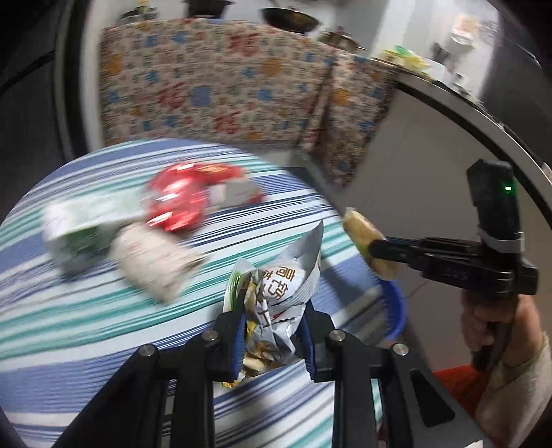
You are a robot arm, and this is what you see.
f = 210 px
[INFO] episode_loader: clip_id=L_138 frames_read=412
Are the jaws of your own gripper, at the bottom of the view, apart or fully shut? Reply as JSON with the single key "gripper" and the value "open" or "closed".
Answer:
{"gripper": "open"}
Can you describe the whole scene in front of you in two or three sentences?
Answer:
A table with a striped cover in white, blue and green holds a few items, including something shiny and red, and a crumpled silver wrapper is between my black jaws. On the right, a person's hand holds another black gripper with a tan object at its tip. Behind the table is a multicoloured patterned cloth, with some pans above it.
The spot at pixel (423,234) — depth? Answer in centimetres. Just the number.
Answer:
57
Along the viewing direction, how far away is the crumpled silver snack bag at (286,285)? Answer in centimetres. Just the number.
Answer:
10
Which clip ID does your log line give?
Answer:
L_138
Could you estimate how far the spot at pixel (236,62) is from the camera? Answer in centimetres. Just the number.
Answer:
59
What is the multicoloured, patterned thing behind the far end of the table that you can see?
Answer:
A patterned cloth
Looking at this photo, what's the depth of the spot at pixel (146,128)? Answer in centimetres. Just the number.
Answer:
66
